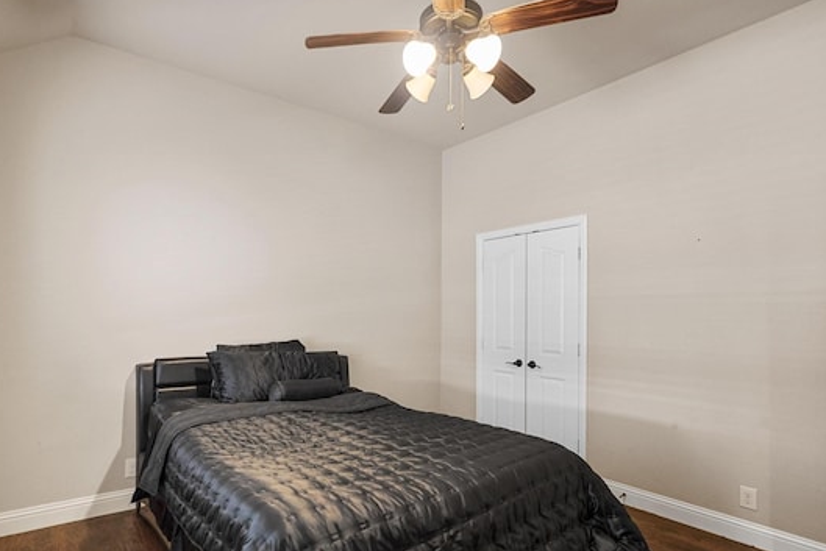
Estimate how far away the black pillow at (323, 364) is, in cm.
346.5
